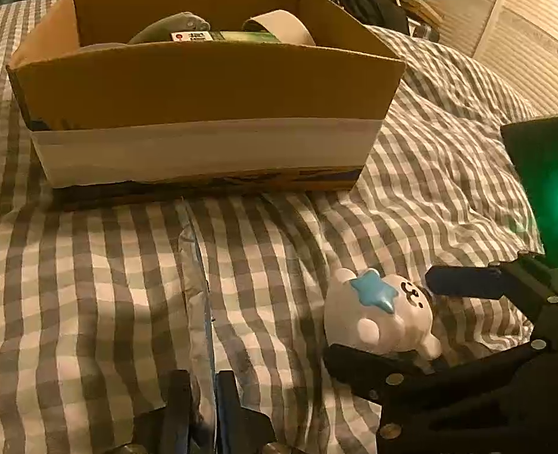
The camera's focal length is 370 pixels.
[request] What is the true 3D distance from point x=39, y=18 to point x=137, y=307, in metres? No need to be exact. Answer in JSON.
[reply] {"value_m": 0.52}
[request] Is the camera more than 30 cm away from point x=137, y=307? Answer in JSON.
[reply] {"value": false}
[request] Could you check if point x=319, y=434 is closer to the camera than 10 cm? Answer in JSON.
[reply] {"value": false}
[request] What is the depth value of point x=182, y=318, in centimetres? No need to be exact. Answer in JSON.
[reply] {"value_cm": 17}
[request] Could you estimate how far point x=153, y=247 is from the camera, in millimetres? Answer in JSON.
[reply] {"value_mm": 197}
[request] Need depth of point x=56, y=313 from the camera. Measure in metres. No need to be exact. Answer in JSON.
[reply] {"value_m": 0.14}
